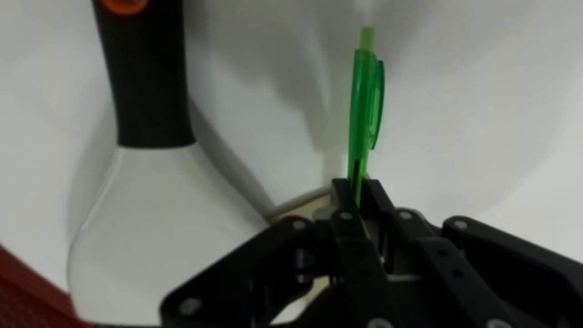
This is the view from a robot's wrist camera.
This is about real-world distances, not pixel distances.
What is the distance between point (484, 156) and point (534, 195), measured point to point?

2 inches

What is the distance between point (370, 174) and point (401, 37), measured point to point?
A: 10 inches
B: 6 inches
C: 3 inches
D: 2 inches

C

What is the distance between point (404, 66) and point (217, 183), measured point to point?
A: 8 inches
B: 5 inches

B

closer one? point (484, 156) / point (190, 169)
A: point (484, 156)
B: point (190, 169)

B

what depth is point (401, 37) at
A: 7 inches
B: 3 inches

A

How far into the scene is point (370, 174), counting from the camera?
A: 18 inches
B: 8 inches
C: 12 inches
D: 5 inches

B

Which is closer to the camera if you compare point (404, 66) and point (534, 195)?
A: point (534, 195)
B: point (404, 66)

B

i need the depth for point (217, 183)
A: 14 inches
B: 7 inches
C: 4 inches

B

